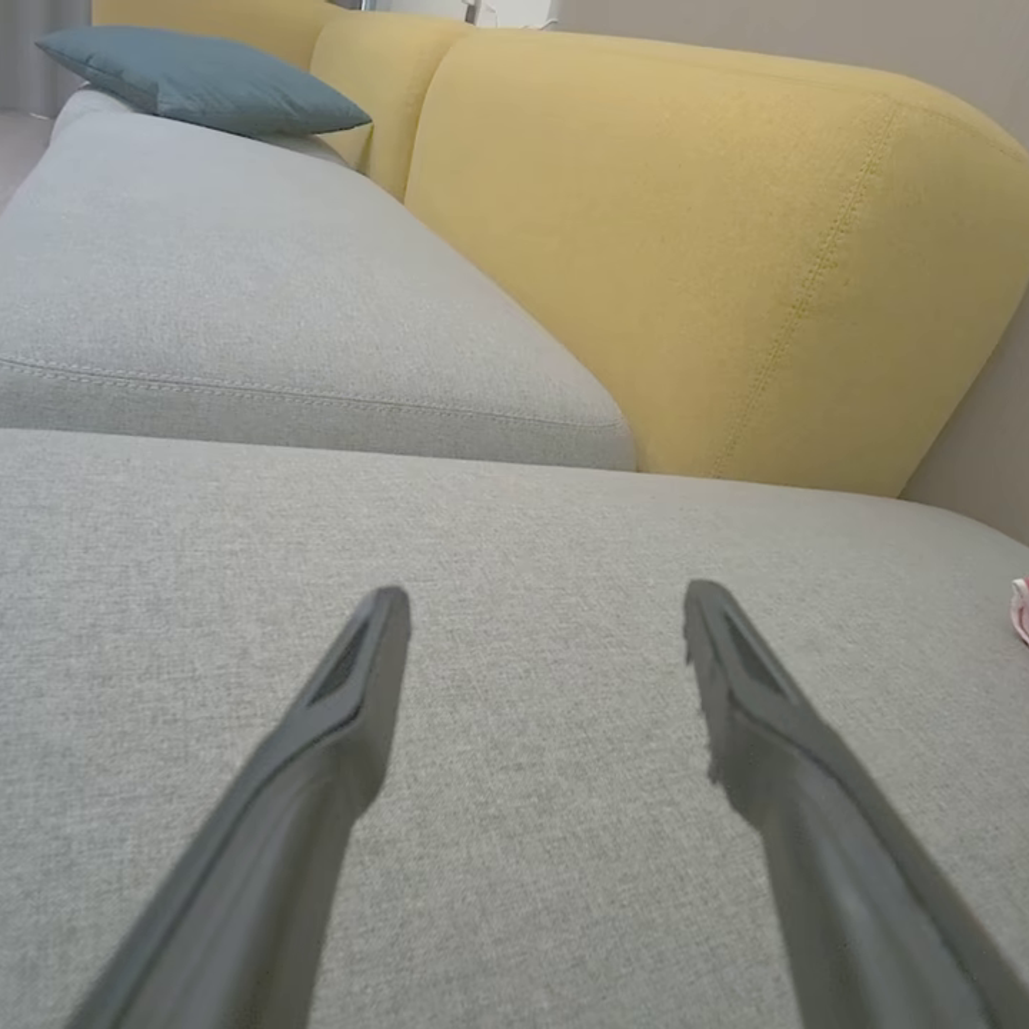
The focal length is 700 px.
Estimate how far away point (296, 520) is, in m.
0.288
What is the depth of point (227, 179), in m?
0.883
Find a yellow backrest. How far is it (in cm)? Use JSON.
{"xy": [753, 219], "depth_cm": 61.2}
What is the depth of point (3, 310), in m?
0.454
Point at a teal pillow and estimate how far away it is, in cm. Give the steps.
Pixel: (202, 80)
Opposite edges: (39, 41), (369, 119)
Size in pixels = √((369 - 39)² + (119 - 41)²) = 339 px
Physical size ≈ 66.5 cm
Distance from the camera = focal length · physical size / size in pixels = 700 · 66.5 / 339 = 137.3 cm
